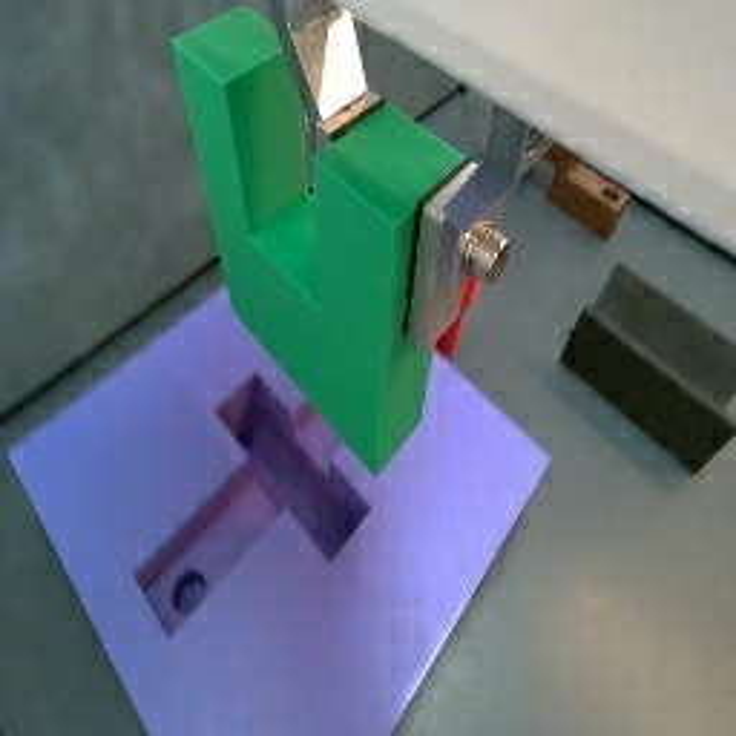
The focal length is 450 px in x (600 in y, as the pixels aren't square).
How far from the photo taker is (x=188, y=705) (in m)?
0.205

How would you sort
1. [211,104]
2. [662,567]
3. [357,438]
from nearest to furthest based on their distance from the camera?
1. [211,104]
2. [357,438]
3. [662,567]

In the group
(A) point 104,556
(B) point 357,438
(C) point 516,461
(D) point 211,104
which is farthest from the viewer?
(C) point 516,461

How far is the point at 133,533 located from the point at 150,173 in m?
0.242

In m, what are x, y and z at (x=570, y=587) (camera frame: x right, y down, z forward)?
(0.141, 0.108, 0.297)

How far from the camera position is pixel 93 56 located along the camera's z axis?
35.2 centimetres

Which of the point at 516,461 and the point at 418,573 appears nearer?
the point at 418,573

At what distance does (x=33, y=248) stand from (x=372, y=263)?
1.066ft

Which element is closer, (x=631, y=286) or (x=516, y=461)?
(x=516, y=461)

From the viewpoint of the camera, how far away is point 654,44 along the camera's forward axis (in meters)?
0.056

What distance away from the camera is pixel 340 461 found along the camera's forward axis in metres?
0.271

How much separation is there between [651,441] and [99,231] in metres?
0.460

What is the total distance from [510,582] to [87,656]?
0.262 m

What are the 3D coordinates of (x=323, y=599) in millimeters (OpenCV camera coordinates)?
(-19, 88, 232)

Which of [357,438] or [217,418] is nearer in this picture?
[357,438]

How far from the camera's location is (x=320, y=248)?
141 millimetres

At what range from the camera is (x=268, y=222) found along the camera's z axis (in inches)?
7.12

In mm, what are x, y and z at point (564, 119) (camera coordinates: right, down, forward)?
(31, -28, 66)

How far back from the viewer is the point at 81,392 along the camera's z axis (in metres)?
0.345

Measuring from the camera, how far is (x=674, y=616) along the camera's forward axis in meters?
0.292

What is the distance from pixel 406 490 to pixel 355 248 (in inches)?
6.30

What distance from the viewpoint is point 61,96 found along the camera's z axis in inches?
13.40

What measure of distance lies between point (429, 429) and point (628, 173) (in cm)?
22.7
